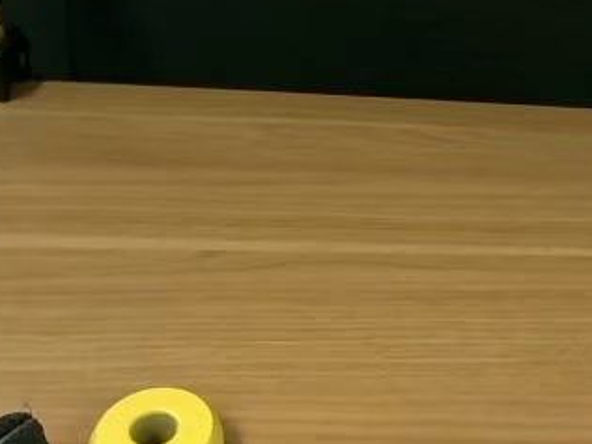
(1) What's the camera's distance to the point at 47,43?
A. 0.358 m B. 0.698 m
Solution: B.
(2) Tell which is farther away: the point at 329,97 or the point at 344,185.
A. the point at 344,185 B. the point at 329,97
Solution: B.
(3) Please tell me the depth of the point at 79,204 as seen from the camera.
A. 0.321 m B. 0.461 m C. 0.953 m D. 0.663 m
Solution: B.
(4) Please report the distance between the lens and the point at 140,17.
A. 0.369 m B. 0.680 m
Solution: B.
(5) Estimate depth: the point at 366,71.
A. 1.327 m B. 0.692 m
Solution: B.
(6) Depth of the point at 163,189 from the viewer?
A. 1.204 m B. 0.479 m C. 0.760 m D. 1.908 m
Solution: B.
